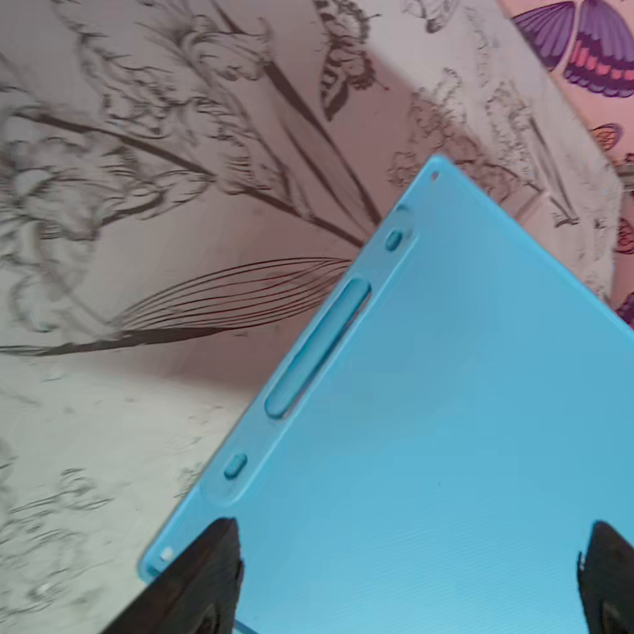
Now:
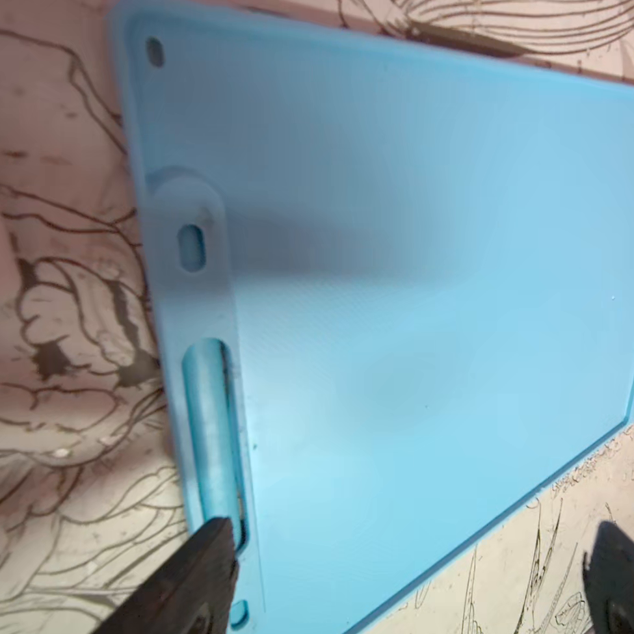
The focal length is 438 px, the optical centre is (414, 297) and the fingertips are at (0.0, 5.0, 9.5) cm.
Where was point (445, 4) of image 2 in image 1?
[151, 318]
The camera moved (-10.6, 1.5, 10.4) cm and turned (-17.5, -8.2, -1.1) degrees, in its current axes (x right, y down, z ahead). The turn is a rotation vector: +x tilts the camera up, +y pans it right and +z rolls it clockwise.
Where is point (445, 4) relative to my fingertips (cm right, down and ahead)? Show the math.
Same point in image 1: (151, 318)
Lens distortion: small
Corrected for the turn = (151, 318) rotated by (17.5, 8.2, 1.1) degrees = (224, 180)
Disparity in x = 224 - 445 = -221 px
Pixels from centre = 224 - 414 = -190 px
Depth = (focal length * move right - pixels from centre * move ahead) / disparity = (438 * (-10.6) - (-190) * 10.4) / (-221) = (-4642.8 - (-1976)) / (-221) = -2666.8 / (-221) = 12.1 cm
Right of the camera ≈ 0.9 cm
Down from the camera ≈ -7.6 cm
Offset = (right, down, depth) - fingertips = (0.9, -7.6, 12.1) - (0.0, 5.0, 9.5) = (0.9, -12.6, 2.6) cm
Between the fingers? no
